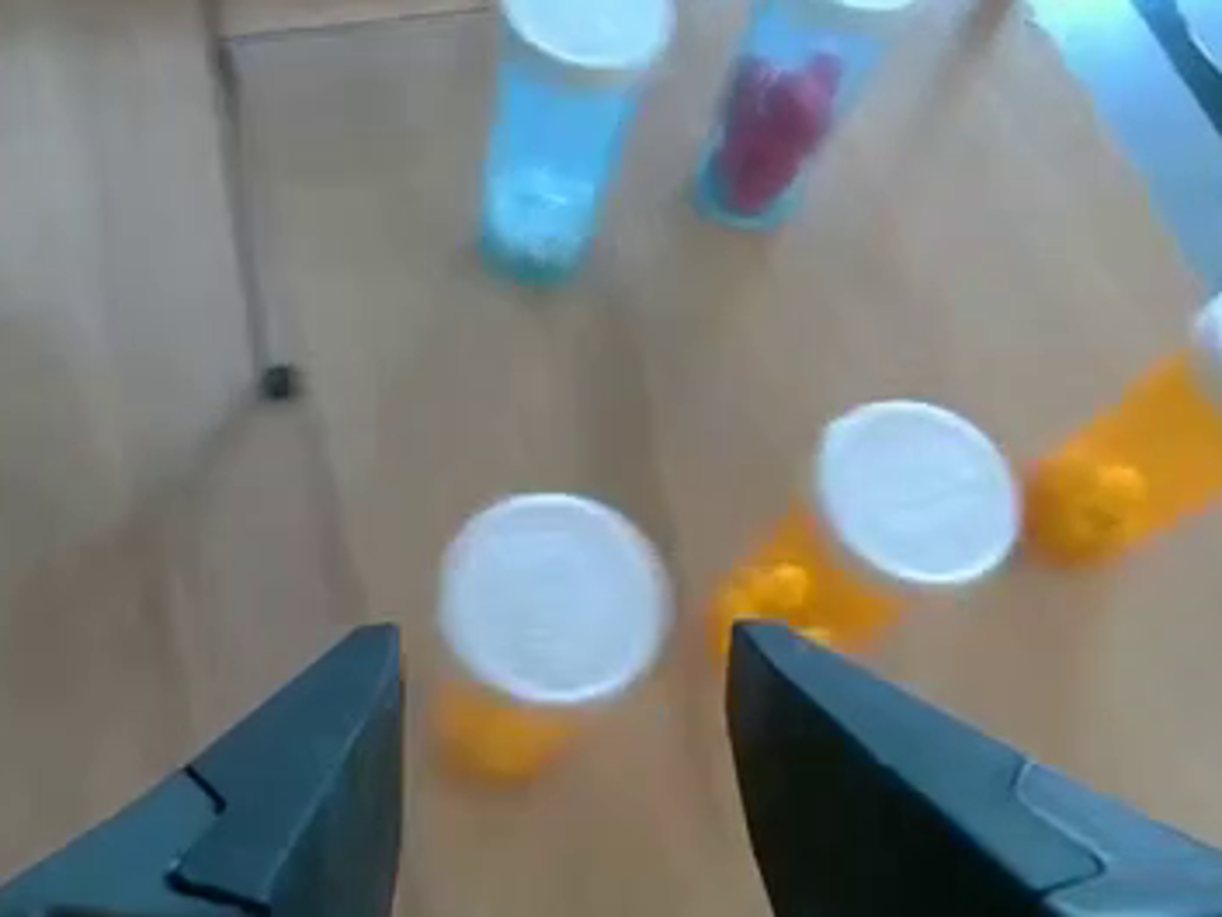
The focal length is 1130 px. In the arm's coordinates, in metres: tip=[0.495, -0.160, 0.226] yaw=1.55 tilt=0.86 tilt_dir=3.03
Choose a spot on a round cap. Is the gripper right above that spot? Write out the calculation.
Round cap: at (550, 571)
Spot straight below the gripper: (551, 722)
Offset right in the image ≈ 0.001 m
Offset up in the image ≈ 0.018 m
Image right, in the arm's axes = (cos(yaw), sin(yaw)) = (cos(1.55), sin(1.55)) = (0.021, 1.000)
Image up, in the arm's axes = (-sin(yaw), cos(yaw)) = (-1.000, 0.021)
Move = offset right × image right + offset up × image up = 0.001 × (0.021, 1.000) + 0.018 × (-1.000, 0.021) = (-0.018, 0.001) m
Target = tip + move = (0.495, -0.160) + (-0.018, 0.001) = (0.477, -0.159) m
Length of the move = √((-0.018)² + 0.001²) = 0.018 m
Lined up (within 0.02 m)? 0.018 < 0.02, so yes
